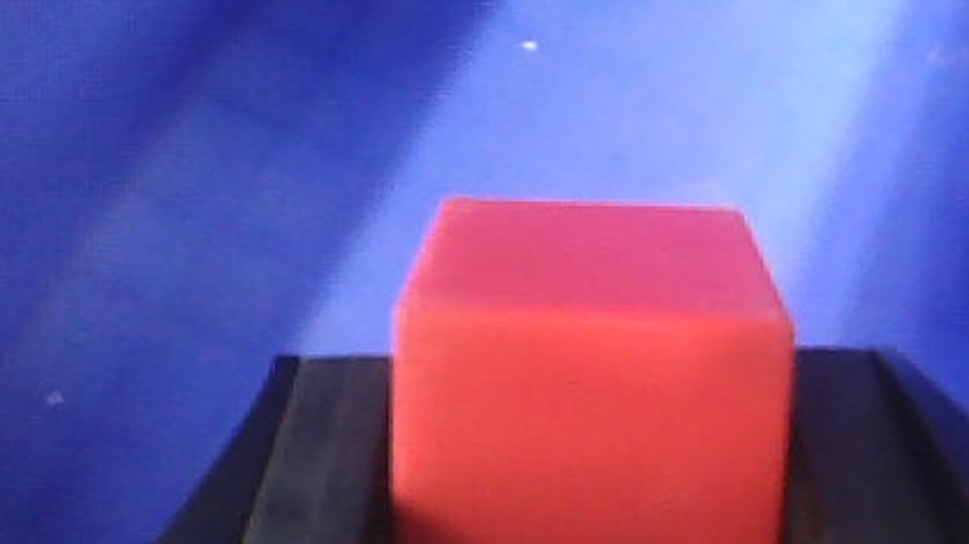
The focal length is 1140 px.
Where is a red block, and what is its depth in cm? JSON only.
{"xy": [595, 355], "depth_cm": 9.4}
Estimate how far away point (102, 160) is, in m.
0.306
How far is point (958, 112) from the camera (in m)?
0.357
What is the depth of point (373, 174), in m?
0.331
